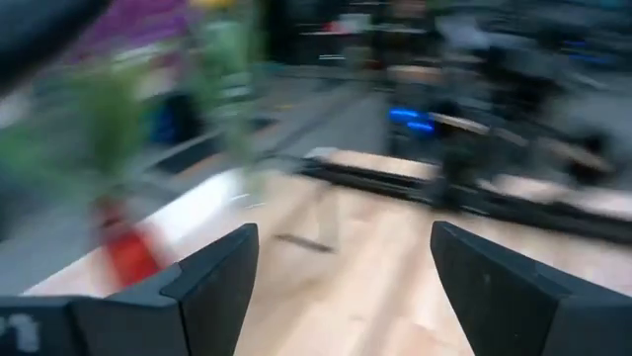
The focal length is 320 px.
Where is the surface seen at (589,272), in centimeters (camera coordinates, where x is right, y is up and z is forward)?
(43.6, -14.7, 50.9)

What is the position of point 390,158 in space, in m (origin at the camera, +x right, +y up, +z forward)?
(0.203, 0.062, 0.896)

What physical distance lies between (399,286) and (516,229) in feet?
0.92

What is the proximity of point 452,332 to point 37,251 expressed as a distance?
250.0 centimetres

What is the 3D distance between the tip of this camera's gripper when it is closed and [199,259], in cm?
5.1

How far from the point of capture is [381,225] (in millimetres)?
651

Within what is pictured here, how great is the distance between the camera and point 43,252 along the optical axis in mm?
1972

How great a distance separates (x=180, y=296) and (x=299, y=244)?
1.865ft

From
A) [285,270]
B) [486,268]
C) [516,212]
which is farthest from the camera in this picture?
[516,212]

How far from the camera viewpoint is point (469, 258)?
8.3 centimetres

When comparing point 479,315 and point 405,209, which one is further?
point 405,209

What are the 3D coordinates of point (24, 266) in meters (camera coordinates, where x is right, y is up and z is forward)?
(-1.740, -0.506, 1.875)

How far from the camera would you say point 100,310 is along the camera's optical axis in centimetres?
4.0

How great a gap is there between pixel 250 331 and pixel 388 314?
0.667 ft

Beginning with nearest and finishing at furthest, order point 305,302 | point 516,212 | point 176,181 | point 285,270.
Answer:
point 305,302 → point 285,270 → point 516,212 → point 176,181

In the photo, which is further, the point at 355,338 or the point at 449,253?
the point at 355,338

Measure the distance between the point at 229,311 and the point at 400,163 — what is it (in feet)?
2.71

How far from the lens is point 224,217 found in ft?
2.35

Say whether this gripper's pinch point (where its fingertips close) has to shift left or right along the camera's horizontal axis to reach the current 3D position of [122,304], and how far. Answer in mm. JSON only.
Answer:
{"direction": "left", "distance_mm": 37}

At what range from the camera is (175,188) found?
8.225ft

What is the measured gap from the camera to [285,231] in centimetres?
65.6

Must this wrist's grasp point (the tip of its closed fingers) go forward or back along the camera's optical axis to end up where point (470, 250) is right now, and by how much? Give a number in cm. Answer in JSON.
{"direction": "back", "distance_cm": 2.6}

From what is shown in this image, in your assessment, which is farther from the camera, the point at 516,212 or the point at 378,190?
the point at 378,190

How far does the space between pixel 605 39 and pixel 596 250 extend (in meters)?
0.40

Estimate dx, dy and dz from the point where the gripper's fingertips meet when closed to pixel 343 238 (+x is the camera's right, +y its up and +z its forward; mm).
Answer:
(39, -94, 516)

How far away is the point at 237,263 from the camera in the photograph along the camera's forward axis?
0.09 meters

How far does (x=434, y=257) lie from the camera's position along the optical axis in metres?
0.10
